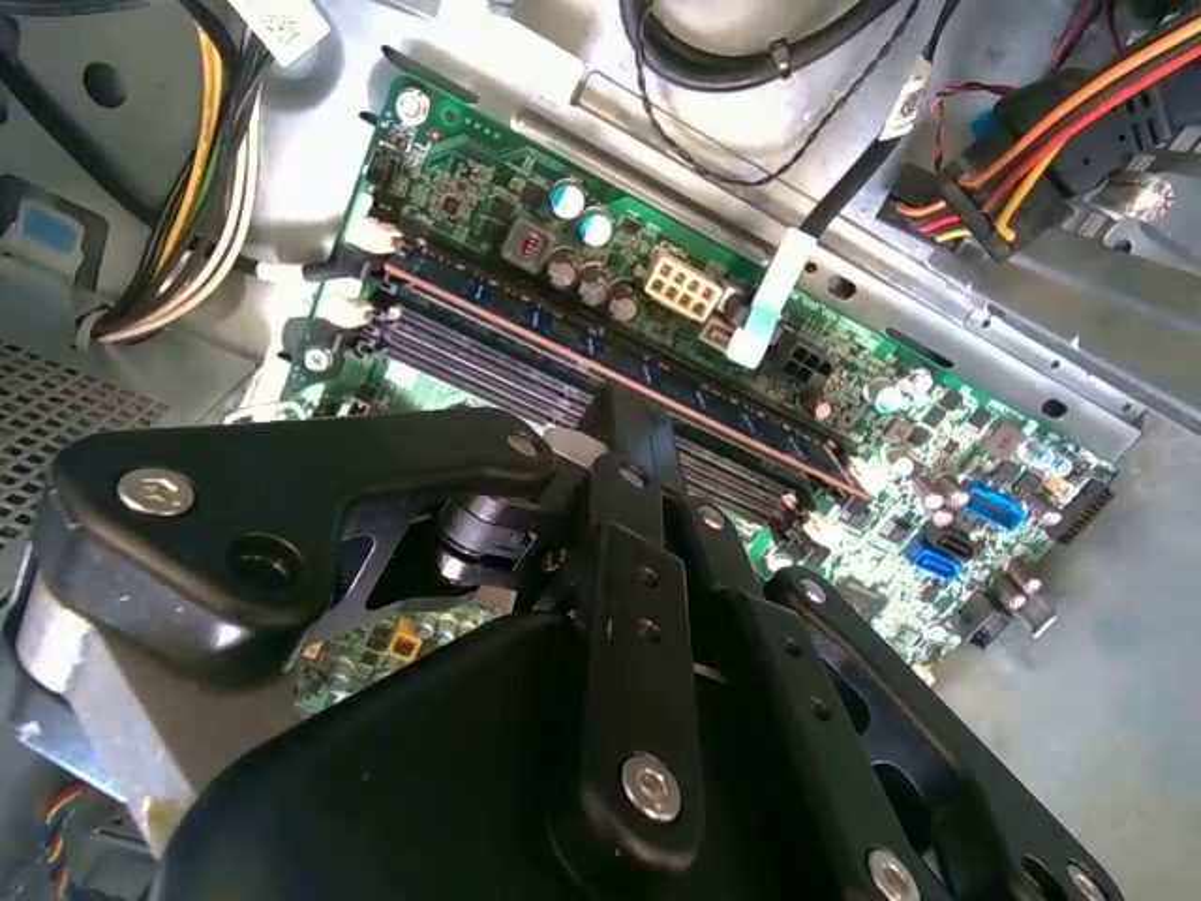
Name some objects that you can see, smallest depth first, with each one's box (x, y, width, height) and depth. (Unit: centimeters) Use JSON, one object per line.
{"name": "black cable", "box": [799, 0, 162, 238], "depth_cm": 18.0}
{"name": "black cable", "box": [619, 0, 278, 92], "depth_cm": 18.4}
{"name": "black cable", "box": [0, 53, 158, 170], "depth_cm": 18.6}
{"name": "green circuit board", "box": [289, 71, 826, 593], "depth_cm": 18.6}
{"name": "green circuit board", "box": [296, 597, 209, 120], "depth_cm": 25.7}

